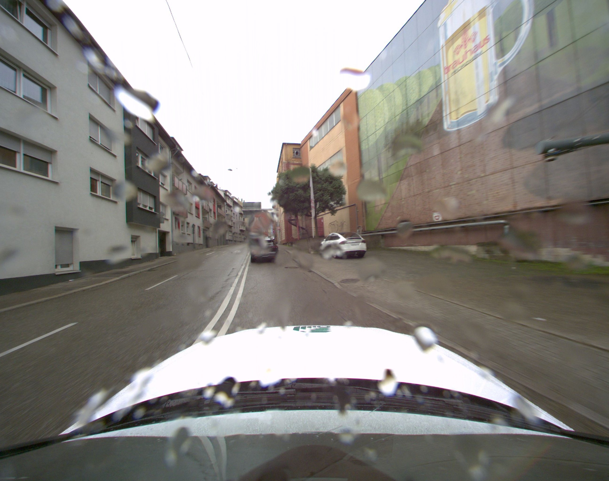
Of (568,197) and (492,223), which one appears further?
(492,223)

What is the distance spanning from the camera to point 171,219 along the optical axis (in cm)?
2264

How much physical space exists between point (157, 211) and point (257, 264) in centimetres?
1071

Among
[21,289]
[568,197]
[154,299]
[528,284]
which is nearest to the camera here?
[154,299]

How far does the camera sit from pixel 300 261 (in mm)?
14888

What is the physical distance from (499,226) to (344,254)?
8.52 meters

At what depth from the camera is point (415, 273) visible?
30.8 feet

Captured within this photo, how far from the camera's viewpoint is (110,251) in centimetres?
1314

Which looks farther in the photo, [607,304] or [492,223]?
[492,223]

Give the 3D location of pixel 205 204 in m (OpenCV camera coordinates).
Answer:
(-18.03, -5.97, 39.90)

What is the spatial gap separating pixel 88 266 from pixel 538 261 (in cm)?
2218

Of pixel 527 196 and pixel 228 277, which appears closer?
pixel 228 277

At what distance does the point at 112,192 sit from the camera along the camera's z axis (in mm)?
13904

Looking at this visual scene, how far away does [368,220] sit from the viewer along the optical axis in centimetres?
2309

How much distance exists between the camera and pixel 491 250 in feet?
38.7

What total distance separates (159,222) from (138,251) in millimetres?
3433

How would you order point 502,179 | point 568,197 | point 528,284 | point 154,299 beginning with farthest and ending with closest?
point 502,179 → point 568,197 → point 528,284 → point 154,299

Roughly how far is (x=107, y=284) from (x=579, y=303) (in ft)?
51.5

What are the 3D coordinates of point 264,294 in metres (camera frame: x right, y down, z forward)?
(-1.30, 1.59, 6.63)

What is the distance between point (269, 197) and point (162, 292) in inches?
642

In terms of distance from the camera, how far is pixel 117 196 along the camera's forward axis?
14006 mm

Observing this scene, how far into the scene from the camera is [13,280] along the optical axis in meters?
8.11

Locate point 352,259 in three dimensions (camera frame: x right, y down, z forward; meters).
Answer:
(2.86, 1.28, 14.89)
